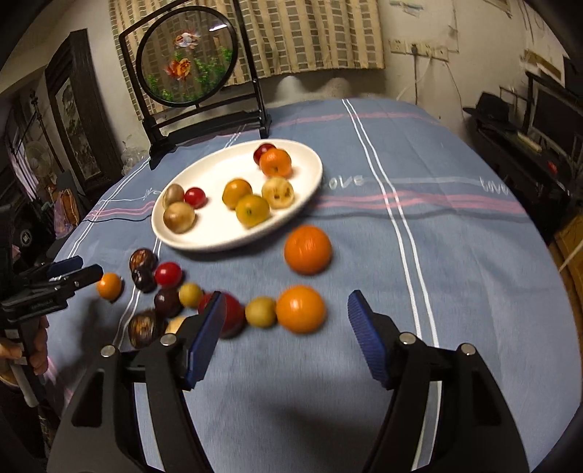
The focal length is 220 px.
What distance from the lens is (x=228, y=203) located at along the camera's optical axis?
0.921 feet

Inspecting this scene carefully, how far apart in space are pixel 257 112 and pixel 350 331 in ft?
1.782

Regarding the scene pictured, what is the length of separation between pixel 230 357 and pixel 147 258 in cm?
17.4

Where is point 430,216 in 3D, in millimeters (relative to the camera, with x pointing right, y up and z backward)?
(160, 24, -216)

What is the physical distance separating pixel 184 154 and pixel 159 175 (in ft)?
0.338

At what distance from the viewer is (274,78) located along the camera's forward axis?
3.077ft

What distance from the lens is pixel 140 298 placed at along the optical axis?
0.220 metres

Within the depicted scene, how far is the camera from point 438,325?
14.2 cm

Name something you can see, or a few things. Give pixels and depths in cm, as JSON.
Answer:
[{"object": "bigger orange", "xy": [308, 249], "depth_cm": 19.1}, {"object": "white plate", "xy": [218, 243], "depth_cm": 21.2}, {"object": "black stand", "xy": [190, 58], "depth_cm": 39.0}]

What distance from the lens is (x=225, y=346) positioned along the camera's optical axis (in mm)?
169

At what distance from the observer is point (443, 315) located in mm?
146

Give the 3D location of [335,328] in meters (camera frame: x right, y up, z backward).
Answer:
(0.037, -0.072, -0.167)

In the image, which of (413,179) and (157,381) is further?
(413,179)

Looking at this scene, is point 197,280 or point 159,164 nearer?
point 197,280

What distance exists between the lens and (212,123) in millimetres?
529

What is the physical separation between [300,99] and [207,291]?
1.126m

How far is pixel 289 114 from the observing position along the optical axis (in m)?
0.560

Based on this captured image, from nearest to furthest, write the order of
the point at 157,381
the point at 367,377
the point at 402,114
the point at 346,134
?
the point at 157,381 → the point at 367,377 → the point at 346,134 → the point at 402,114
